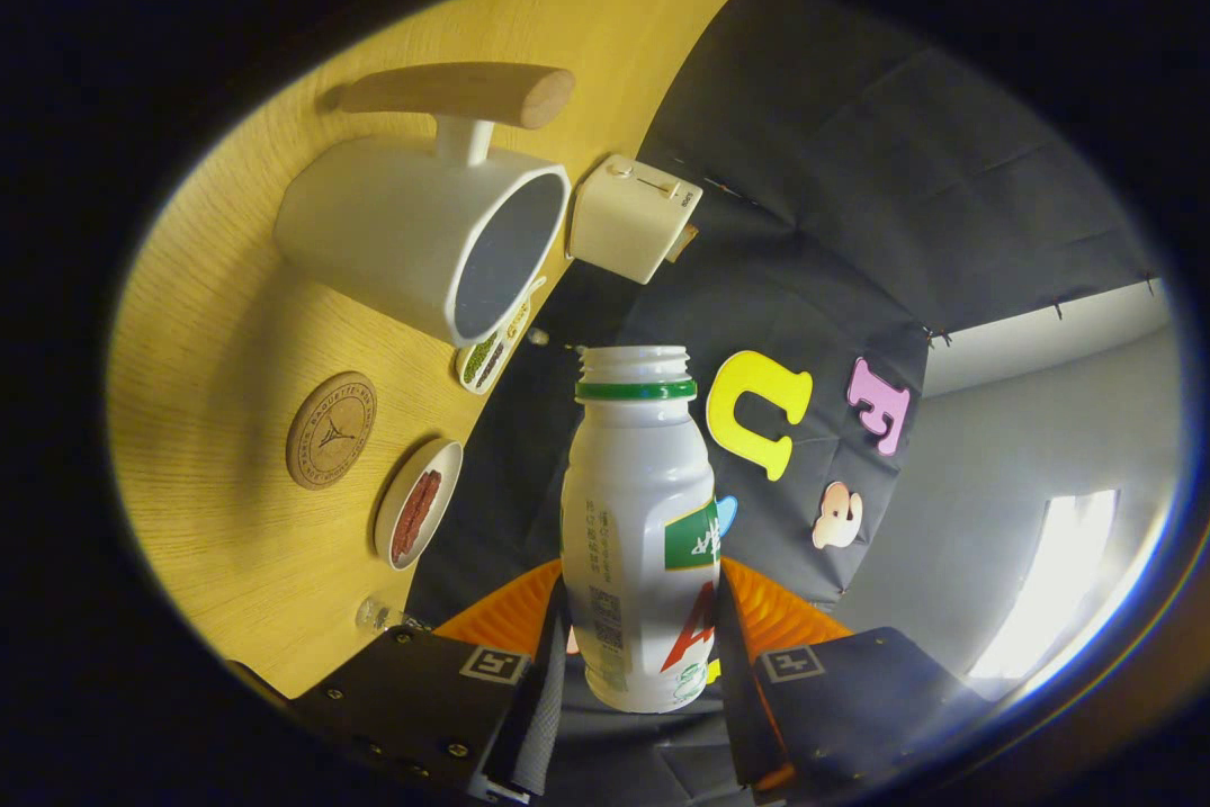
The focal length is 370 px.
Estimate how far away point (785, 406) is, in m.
0.838
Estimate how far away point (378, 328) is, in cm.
17.8
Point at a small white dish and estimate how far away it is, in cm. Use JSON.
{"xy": [431, 454], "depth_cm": 33.3}
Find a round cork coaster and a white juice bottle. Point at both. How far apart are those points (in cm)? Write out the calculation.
Round cork coaster: pixel (331, 426), depth ≈ 16.0 cm
White juice bottle: pixel (636, 501), depth ≈ 9.4 cm
Offset across the image ≈ 18.6 cm
Depth offset = 16.0 - 9.4 = 6.6 cm
Straight-line distance = √(offset across the image² + depth offset²) = √(18.6² + 6.6²) = 19.7 cm
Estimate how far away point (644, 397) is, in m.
0.097
